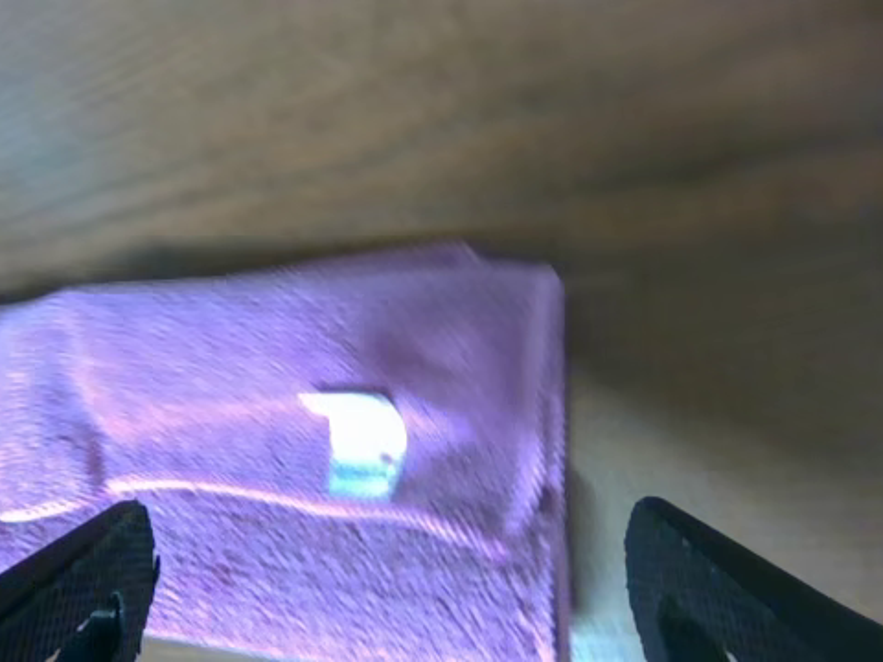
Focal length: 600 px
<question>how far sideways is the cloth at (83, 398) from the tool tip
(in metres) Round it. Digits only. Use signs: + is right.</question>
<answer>-0.10</answer>
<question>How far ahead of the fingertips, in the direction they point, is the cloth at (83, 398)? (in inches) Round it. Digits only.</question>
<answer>4</answer>
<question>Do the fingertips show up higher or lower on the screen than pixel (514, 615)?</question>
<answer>higher</answer>
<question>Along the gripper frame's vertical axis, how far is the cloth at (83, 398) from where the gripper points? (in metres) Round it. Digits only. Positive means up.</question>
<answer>-0.03</answer>
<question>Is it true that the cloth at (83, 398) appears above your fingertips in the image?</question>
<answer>yes</answer>
